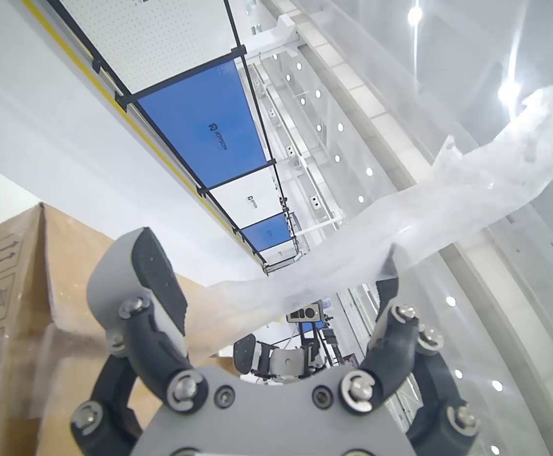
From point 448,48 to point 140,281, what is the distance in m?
5.715

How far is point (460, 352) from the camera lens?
558.2 centimetres

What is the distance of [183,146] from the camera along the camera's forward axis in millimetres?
2608

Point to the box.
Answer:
[1,288]

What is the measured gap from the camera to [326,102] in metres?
7.544

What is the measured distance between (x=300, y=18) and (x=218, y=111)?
6600mm

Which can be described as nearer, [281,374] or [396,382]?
[396,382]

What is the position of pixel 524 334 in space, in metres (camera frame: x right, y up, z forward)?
(5.313, -2.280, 4.501)

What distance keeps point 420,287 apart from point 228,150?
678.4 centimetres

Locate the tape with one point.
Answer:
(469,190)

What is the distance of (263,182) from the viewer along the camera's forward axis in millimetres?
3597

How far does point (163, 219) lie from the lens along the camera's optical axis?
201.5 centimetres

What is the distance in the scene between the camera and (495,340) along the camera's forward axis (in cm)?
524.9

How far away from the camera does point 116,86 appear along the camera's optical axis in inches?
74.53

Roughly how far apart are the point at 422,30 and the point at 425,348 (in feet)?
19.597

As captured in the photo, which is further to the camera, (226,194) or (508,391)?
(508,391)

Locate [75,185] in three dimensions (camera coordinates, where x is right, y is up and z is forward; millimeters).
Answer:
(-1071, 226, 1193)

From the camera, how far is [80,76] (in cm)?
154.1

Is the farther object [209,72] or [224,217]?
[224,217]
